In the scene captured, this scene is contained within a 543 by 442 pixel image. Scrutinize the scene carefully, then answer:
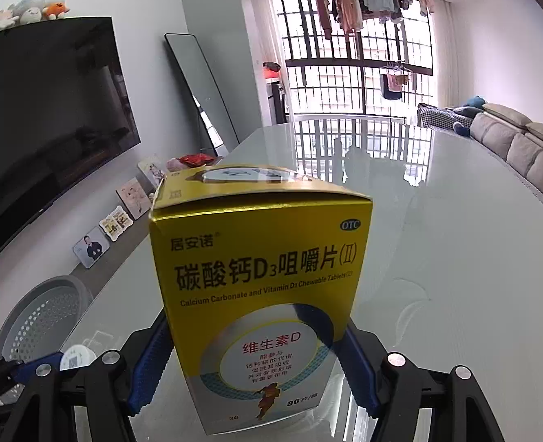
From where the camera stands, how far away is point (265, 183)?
0.079 metres

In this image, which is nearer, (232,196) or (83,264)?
(232,196)

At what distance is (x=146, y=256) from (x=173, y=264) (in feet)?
0.958

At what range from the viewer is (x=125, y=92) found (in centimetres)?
105.2

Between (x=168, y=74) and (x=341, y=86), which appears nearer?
(x=168, y=74)

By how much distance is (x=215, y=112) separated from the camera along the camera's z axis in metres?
1.883

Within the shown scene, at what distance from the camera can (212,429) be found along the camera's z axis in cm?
9.5

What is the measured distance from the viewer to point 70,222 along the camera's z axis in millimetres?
854

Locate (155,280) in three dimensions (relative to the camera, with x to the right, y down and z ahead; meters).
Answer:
(-0.136, 0.069, 0.268)

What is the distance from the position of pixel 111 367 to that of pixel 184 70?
197.3 cm

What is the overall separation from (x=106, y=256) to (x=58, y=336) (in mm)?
643

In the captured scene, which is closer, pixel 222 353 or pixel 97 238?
pixel 222 353

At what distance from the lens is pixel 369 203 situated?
74 mm

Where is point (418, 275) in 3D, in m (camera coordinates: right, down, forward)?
(0.160, 0.054, 0.232)

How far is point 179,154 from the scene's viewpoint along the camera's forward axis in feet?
5.663

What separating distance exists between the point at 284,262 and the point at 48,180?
1073 millimetres

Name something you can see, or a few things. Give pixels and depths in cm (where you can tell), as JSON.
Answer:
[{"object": "sofa", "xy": [529, 150]}, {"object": "dark TV", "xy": [20, 113]}, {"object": "tall mirror", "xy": [199, 89]}, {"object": "yellow medicine box", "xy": [260, 297], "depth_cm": 7.3}]

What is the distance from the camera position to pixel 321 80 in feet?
10.773
